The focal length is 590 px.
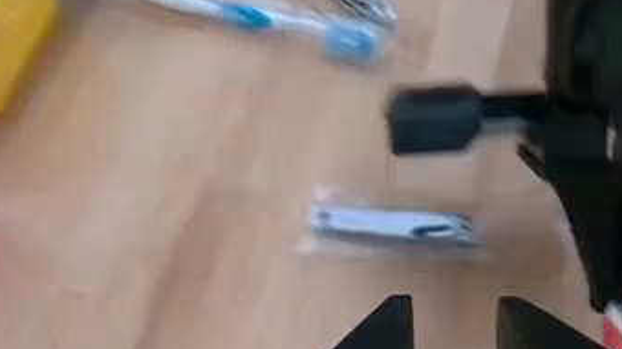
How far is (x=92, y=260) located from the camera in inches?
11.58

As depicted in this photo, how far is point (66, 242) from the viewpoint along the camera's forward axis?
30.1 cm

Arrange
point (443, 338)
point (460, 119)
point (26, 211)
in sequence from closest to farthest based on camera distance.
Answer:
point (460, 119)
point (443, 338)
point (26, 211)

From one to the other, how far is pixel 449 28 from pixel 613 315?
0.21 metres

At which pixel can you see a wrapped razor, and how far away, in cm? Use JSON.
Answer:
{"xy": [394, 227], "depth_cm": 28.2}

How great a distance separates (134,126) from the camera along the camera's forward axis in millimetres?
341

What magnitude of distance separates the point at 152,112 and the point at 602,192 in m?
0.24

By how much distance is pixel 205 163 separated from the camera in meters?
0.32

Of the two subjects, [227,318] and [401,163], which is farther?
[401,163]

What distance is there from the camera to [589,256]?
229 millimetres

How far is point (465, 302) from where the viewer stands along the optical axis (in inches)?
10.53

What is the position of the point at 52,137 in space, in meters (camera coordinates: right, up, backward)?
(-0.134, 0.018, -0.339)

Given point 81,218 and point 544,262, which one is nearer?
point 544,262

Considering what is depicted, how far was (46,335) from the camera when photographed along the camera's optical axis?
27.3 centimetres

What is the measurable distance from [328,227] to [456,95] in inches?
4.11

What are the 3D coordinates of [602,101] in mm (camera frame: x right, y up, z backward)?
(98, 25, -190)

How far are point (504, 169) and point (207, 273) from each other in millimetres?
162

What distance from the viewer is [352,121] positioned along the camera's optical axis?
1.099 feet
